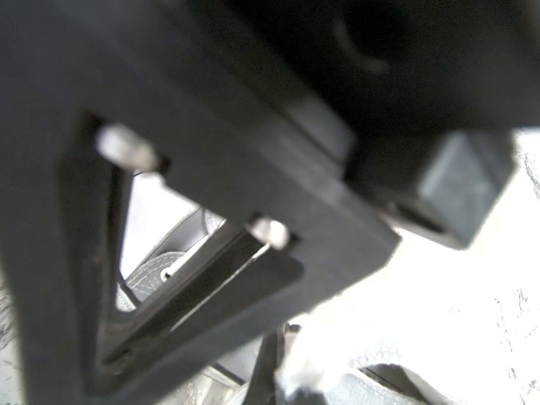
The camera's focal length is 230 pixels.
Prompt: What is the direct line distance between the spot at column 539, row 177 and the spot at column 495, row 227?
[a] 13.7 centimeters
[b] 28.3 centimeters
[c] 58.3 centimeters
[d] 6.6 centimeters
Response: a

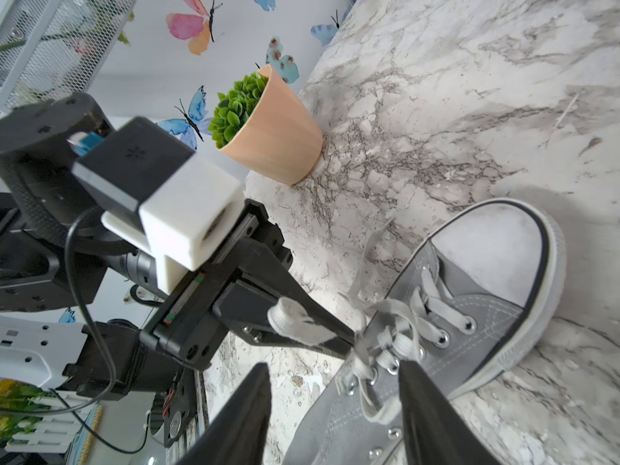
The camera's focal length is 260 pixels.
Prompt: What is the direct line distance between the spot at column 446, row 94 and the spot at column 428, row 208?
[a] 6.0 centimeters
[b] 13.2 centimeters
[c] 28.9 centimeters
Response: b

